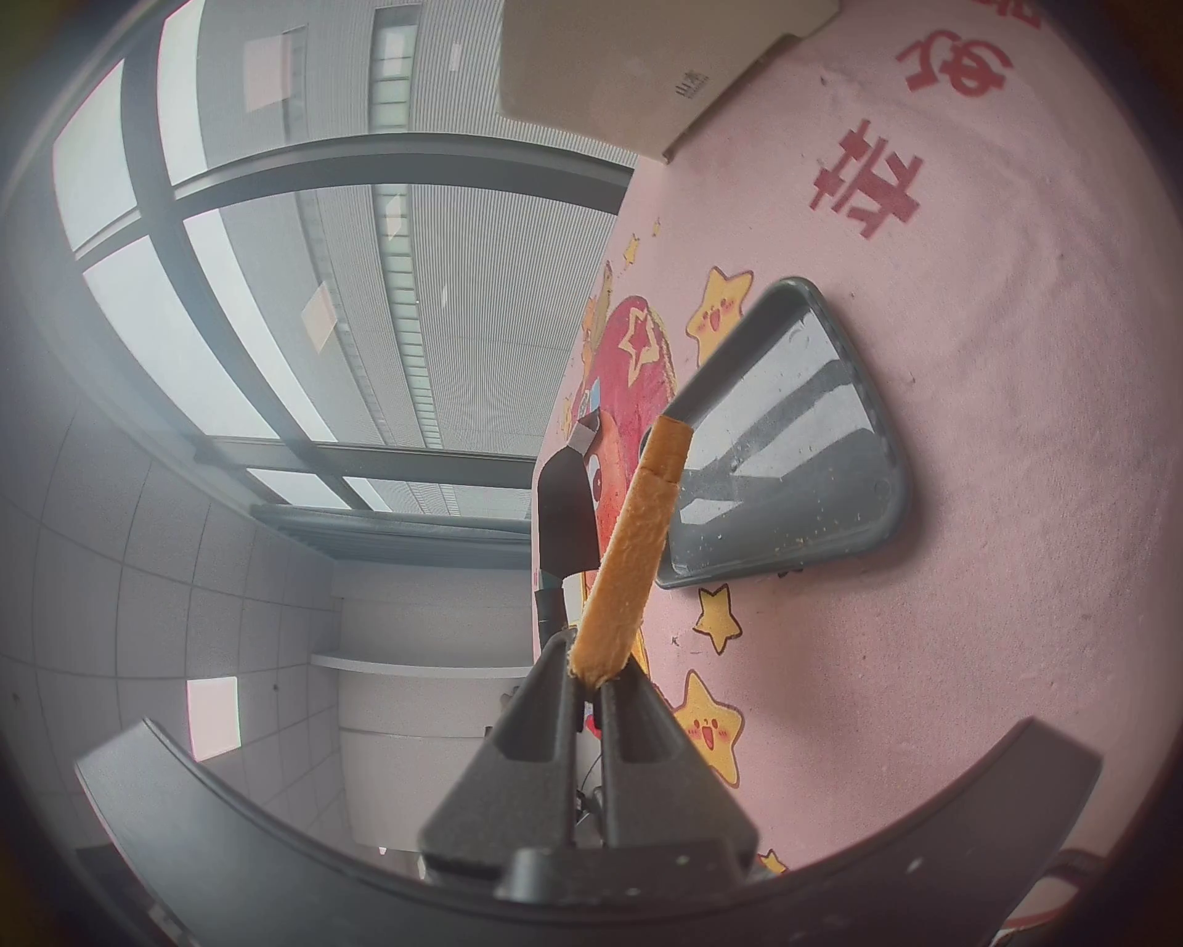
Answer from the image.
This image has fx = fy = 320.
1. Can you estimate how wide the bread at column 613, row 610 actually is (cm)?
Somewhere near 1.3 centimeters.
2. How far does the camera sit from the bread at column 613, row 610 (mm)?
Looks like 67 millimeters.
